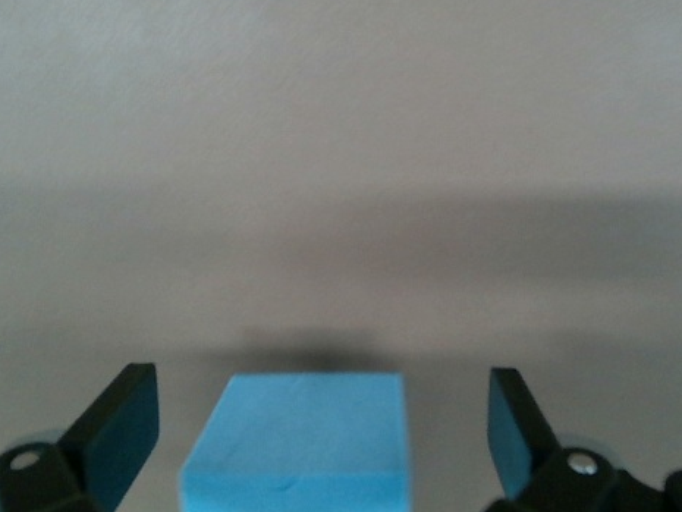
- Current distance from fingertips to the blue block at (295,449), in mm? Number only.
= 21
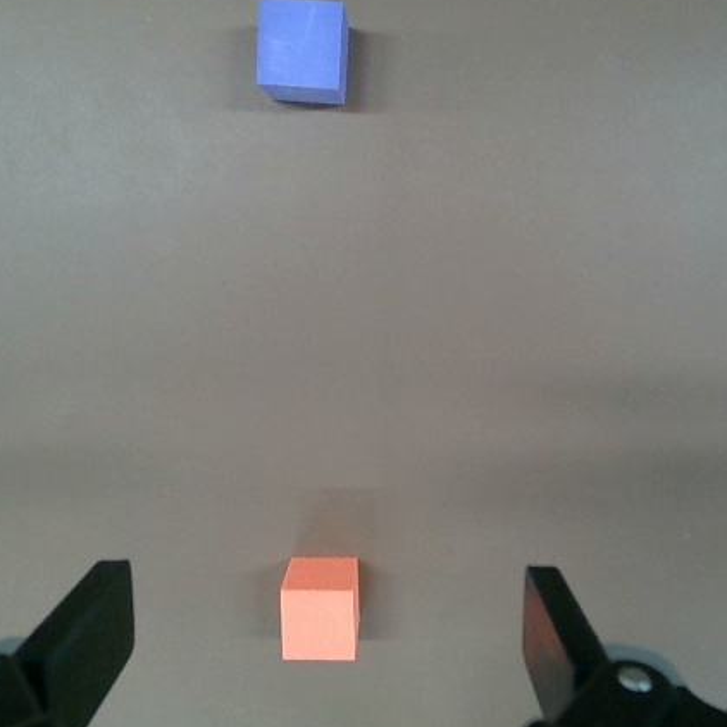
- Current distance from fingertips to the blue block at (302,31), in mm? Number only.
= 417
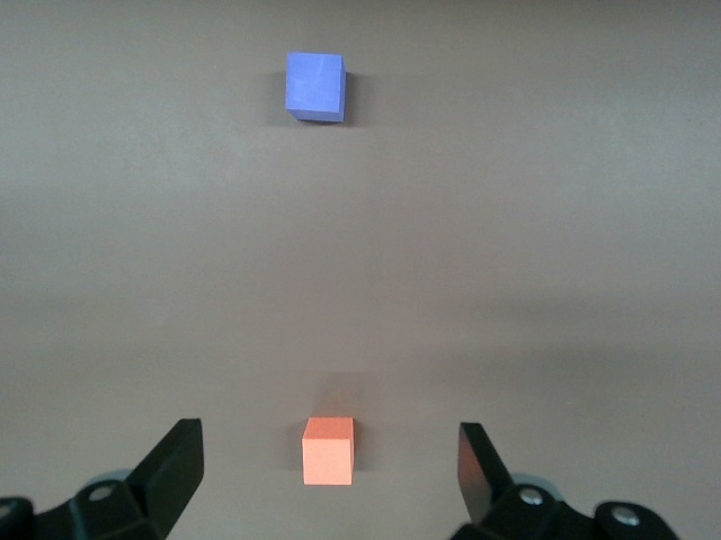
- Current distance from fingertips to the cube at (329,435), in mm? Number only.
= 424
